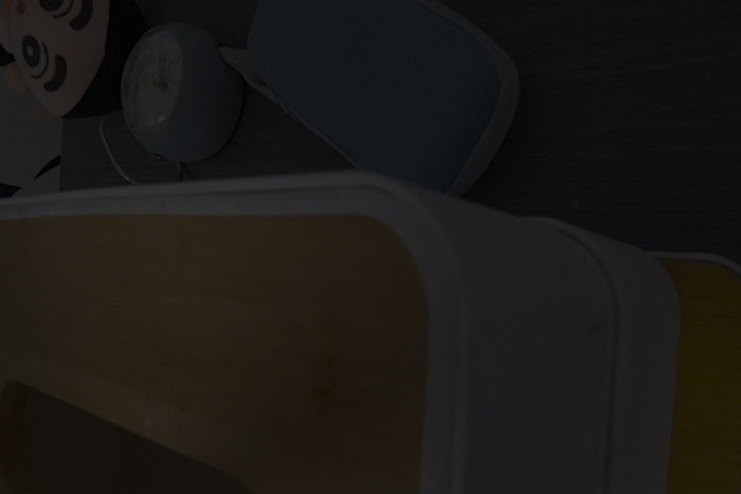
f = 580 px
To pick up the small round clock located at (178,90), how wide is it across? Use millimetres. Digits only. 92
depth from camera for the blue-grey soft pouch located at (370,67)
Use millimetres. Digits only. 298
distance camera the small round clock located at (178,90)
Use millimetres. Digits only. 386
